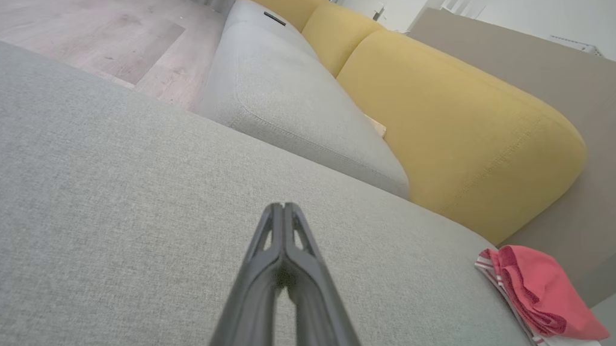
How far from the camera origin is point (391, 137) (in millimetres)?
1069

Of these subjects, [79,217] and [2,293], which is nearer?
[2,293]

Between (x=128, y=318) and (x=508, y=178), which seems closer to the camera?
(x=128, y=318)

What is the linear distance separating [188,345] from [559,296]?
1.590 feet

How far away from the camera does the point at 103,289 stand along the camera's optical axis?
0.16 meters

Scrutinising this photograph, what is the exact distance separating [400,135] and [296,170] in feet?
2.33

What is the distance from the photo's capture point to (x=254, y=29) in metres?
1.28

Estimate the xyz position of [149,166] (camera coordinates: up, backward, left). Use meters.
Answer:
(0.006, -0.252, 0.142)

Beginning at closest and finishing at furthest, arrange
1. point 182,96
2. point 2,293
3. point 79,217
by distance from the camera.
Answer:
1. point 2,293
2. point 79,217
3. point 182,96

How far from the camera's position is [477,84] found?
88.8cm

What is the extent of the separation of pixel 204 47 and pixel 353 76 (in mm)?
1088

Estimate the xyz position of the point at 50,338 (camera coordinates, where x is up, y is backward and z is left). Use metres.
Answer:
(-0.082, -0.126, 0.127)

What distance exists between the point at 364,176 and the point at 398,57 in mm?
736

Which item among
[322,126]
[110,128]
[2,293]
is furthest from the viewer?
[322,126]

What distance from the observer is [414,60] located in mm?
1159

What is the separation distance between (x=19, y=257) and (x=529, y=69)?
1.38 meters

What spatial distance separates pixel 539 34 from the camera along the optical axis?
1.40 metres

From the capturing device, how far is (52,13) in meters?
1.18

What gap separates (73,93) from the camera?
0.29 m

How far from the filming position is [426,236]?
46.9 centimetres

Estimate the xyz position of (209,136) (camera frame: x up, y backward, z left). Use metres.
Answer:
(0.046, -0.361, 0.124)

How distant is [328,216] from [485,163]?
0.59 metres

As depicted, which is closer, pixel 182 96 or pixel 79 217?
pixel 79 217
